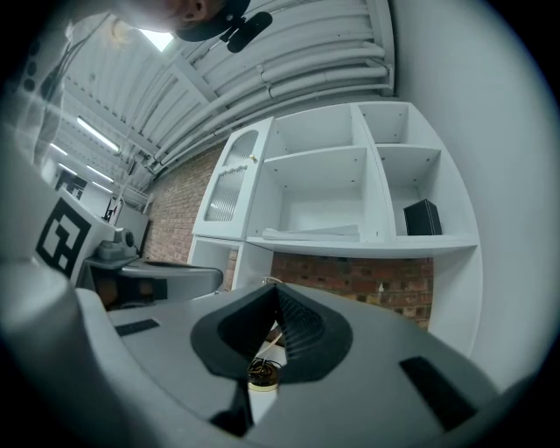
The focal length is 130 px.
Prompt: distance from camera to the spot at (367, 126) in millimeters? Digits only.
Response: 376

Prompt: Let me check the distance from the spot at (345, 143) to the book near (315, 233). Use millimeters. Digits only.
Response: 642

Prompt: Where along the depth axis is the book near (315, 233), counting from the camera in millimeters? Digits only.
Response: 324

Prompt: From this vantage point, how far off is the spot at (345, 143) in millimeters? Digits only.
Response: 647

Prompt: In this picture, how far from the camera is the spot at (333, 288) in millimeters? Digits only.
Response: 508

Prompt: I want to know how far the spot at (367, 126) is from the spot at (172, 214). Use millimeters. Digits only.
Response: 1959

Prompt: Please compute the straight-line distance between the spot at (333, 288) and the spot at (237, 192). Use millimeters. Digits only.
Response: 567

Prompt: Give me the depth of the spot at (172, 214). Use millimeters. Digits only.
Response: 1399

